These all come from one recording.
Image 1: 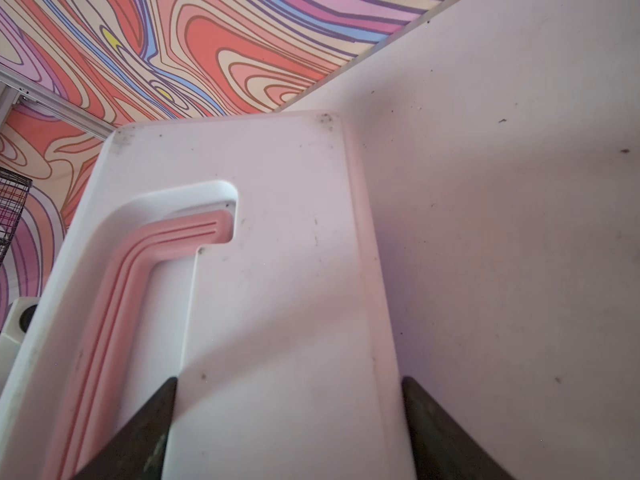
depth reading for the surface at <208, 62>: 16 in
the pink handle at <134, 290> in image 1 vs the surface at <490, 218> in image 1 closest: the pink handle at <134, 290> in image 1
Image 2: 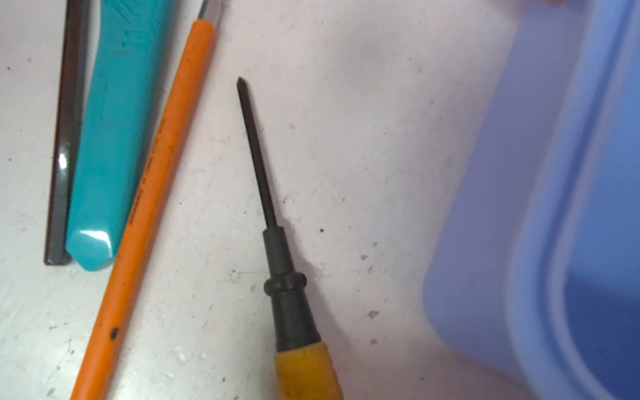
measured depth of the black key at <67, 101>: 6 in
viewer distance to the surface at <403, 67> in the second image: 6 in
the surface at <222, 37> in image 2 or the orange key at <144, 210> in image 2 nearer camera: the orange key at <144, 210> in image 2
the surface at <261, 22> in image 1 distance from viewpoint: 13 in
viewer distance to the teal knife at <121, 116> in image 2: 5 in
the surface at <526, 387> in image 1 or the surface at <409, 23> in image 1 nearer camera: the surface at <526, 387> in image 1
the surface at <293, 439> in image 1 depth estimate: 3 in
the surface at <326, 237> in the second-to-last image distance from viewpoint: 4 in
